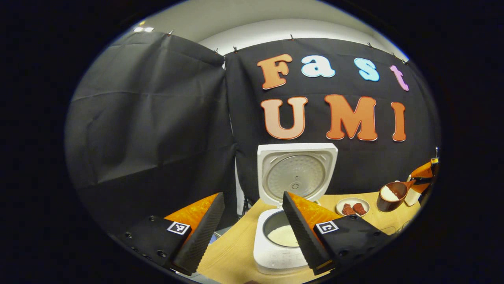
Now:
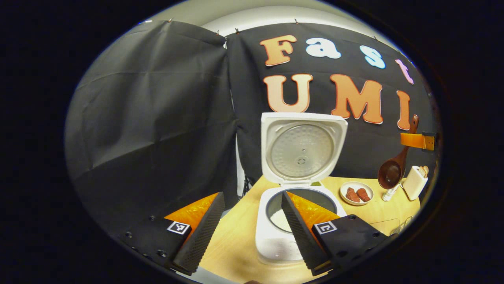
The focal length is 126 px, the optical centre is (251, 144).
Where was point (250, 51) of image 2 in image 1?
[248, 73]
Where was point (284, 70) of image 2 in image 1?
[280, 93]
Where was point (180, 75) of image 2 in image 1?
[181, 100]
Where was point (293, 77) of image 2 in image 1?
[289, 100]
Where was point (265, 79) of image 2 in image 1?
[262, 104]
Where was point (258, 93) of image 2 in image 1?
[256, 117]
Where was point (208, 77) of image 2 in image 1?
[208, 101]
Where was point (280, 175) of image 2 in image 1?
[276, 199]
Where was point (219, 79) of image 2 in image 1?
[219, 103]
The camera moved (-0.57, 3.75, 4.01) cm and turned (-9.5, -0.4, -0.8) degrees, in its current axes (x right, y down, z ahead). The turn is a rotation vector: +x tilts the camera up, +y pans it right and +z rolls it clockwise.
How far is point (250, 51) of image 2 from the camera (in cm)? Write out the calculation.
In image 1: (248, 73)
Lens distortion: too large to triangulate
Depth by eye ≈ 79.0 cm
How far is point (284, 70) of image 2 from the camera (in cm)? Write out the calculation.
In image 1: (280, 93)
Lens distortion: too large to triangulate
Depth by eye ≈ 71.5 cm
